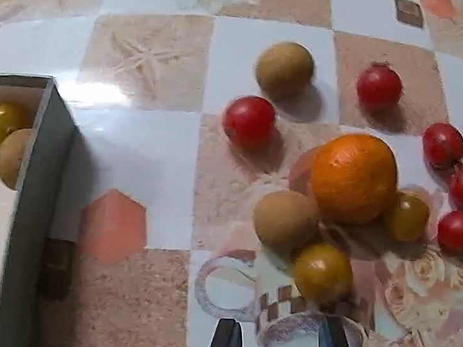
Pick the larger one by real-world size: the brown round fruit at pixel (x=285, y=218) or the orange at pixel (x=353, y=181).
A: the orange
B: the brown round fruit
Answer:
A
Please state how far the orange at pixel (x=353, y=181) has to travel left/right, up/down and forward/back, in directions relative to the camera, to get to the brown round fruit at pixel (x=285, y=218).
A: 0.025 m right / 0.014 m down / 0.002 m forward
B: 0.025 m left / 0.014 m down / 0.002 m forward
Answer:
B
